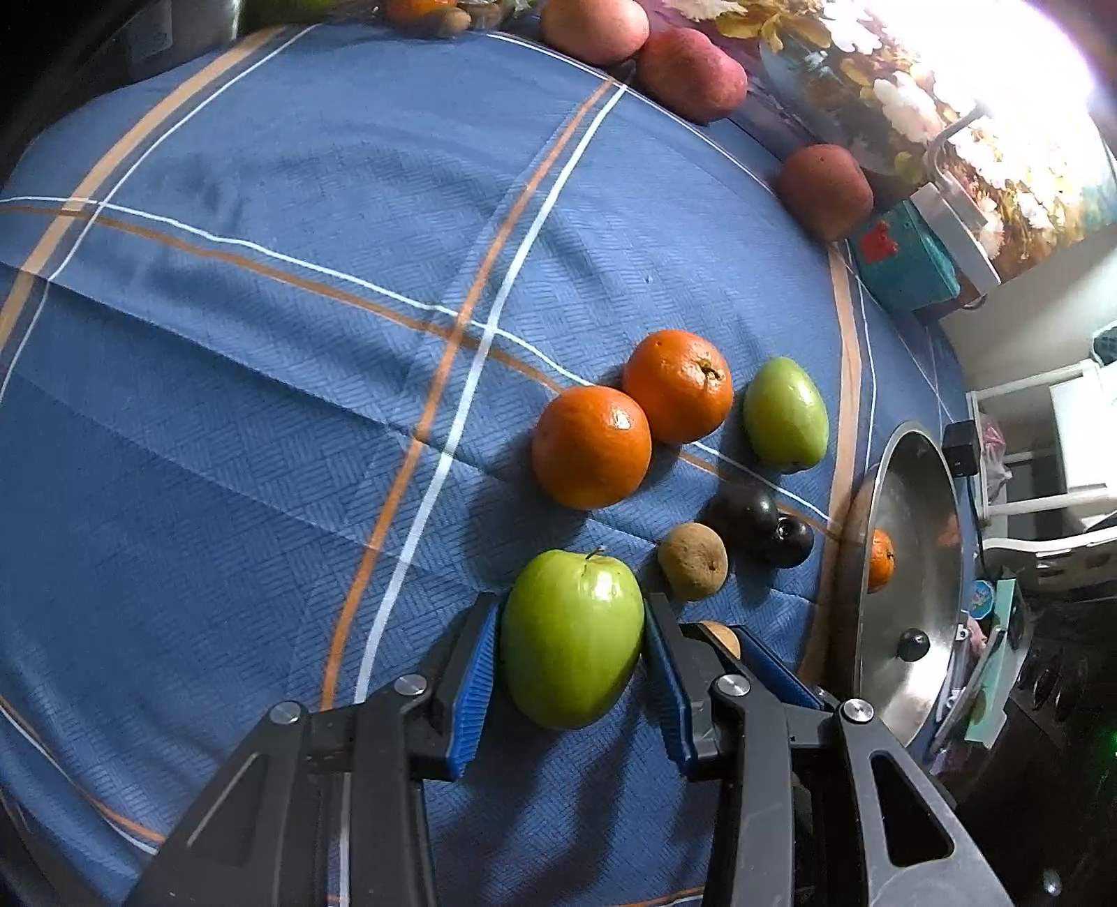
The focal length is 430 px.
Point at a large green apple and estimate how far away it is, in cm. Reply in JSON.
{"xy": [572, 625], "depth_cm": 9.7}
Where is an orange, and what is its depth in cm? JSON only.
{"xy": [591, 439], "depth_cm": 11.0}
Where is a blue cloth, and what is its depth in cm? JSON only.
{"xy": [246, 345], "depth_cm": 9.8}
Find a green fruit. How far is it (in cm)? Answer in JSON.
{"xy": [785, 407], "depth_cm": 15.0}
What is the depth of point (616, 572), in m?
0.108
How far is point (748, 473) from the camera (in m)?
0.174
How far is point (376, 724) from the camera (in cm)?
6.3
